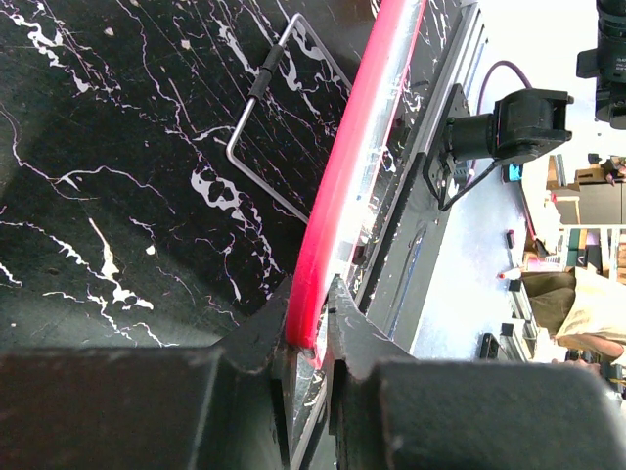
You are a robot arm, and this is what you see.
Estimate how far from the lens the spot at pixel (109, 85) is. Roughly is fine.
21 cm
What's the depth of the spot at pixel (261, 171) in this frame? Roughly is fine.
30 cm
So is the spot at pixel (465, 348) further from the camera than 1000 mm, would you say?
No
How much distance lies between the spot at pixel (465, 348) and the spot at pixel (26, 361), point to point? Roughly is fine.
71 cm
